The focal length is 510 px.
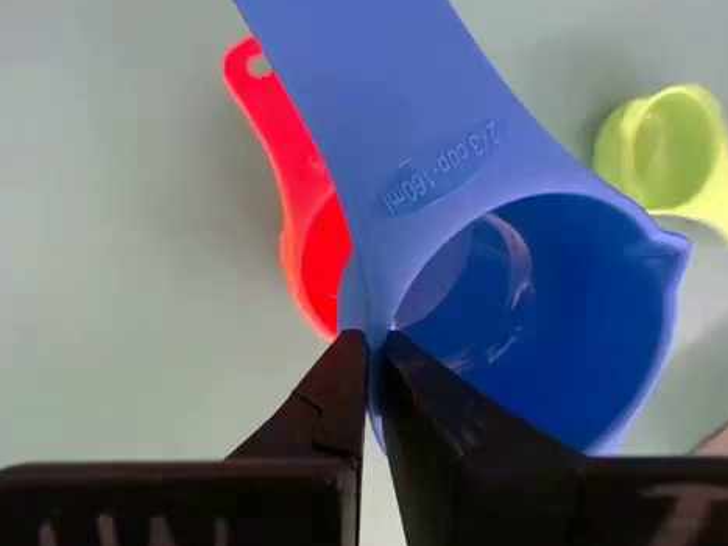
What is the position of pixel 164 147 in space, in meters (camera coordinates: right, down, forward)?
(-0.090, -0.056, 0.224)

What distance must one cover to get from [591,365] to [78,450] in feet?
0.736

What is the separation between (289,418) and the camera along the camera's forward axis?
6.8 centimetres

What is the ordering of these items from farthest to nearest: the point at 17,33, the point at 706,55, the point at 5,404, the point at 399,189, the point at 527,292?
the point at 706,55 > the point at 5,404 > the point at 17,33 > the point at 527,292 > the point at 399,189

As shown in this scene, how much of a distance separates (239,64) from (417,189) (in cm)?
13.3

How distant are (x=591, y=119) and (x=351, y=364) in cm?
27.3

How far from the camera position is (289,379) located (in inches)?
10.37

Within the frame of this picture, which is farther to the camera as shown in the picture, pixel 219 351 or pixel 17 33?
pixel 219 351

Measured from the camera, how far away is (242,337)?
0.251 m

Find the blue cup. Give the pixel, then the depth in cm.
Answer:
(523, 290), 14.2 cm

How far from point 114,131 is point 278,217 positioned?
82 millimetres

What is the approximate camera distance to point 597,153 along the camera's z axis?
299mm

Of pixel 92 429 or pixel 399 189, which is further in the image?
pixel 92 429

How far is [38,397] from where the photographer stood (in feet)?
0.728

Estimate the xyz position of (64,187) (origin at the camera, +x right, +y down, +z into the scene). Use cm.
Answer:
(-12.9, -3.7, 21.2)

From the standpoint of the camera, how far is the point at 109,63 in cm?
21.1

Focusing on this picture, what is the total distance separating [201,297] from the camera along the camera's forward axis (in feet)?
0.790

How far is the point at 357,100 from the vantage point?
0.318 feet
